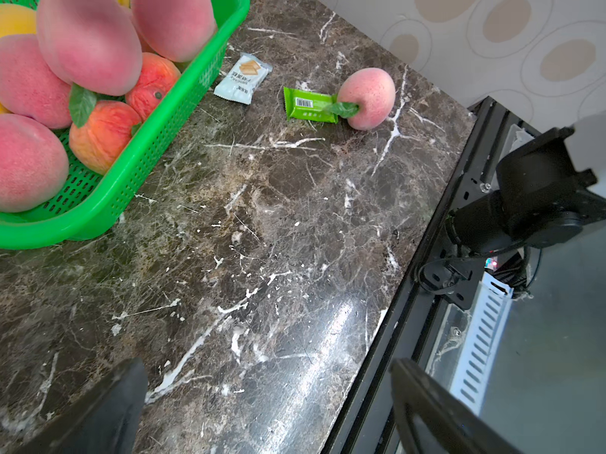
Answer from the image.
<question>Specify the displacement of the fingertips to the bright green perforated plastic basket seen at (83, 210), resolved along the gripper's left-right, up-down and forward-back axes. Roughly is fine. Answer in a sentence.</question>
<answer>The end effector reaches the bright green perforated plastic basket with its fingertips after moving 13 cm left, 1 cm up and 10 cm forward.</answer>
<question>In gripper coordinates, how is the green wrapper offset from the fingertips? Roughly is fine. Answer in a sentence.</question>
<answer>Getting the fingertips onto the green wrapper requires moving 6 cm right, 7 cm up and 34 cm forward.</answer>
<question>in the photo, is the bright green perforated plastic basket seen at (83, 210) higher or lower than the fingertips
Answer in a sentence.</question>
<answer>In the photo, the bright green perforated plastic basket seen at (83, 210) appears higher than the fingertips.</answer>
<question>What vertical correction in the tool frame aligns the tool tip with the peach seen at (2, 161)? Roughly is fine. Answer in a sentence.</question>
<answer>The TCP, moving up or down in the tool frame to center on the peach seen at (2, 161), needs to go 4 cm up.</answer>
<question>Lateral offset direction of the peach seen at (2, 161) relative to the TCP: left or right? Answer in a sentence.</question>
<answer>Aligning the TCP with the peach seen at (2, 161) requires a shift to the left.</answer>
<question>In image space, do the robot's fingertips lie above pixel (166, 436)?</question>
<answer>Yes.</answer>
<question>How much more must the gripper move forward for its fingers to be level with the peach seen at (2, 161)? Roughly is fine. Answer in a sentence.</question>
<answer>Along where the gripper points, the separation between its tips and the peach seen at (2, 161) is 14 cm.</answer>
